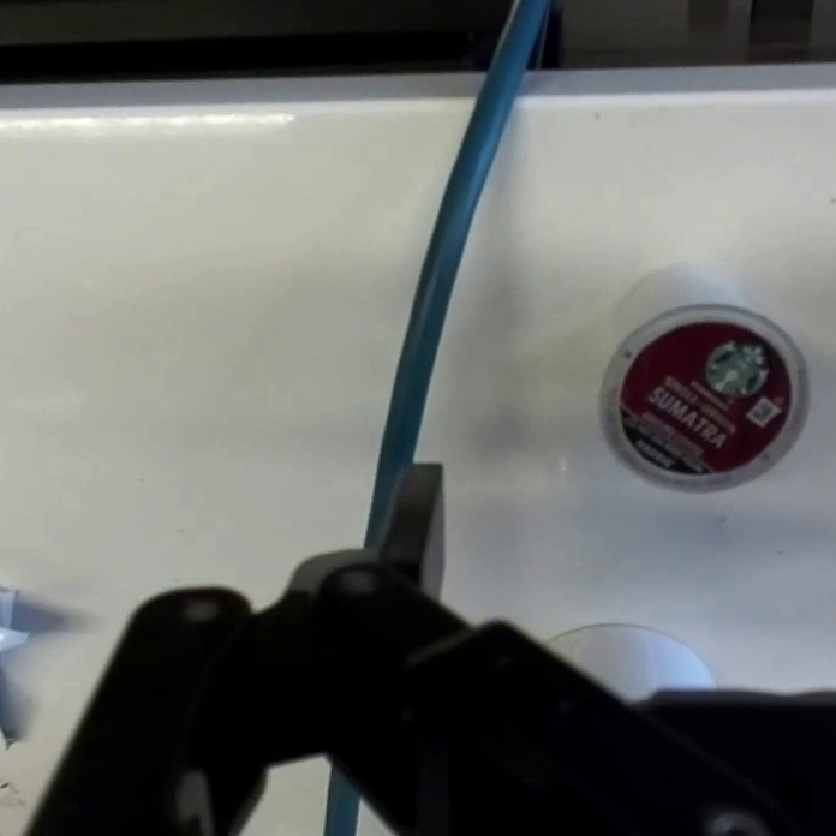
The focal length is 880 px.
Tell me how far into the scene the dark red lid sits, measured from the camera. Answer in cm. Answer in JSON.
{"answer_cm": 20.6}
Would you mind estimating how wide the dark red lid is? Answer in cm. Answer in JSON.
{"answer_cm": 4.6}
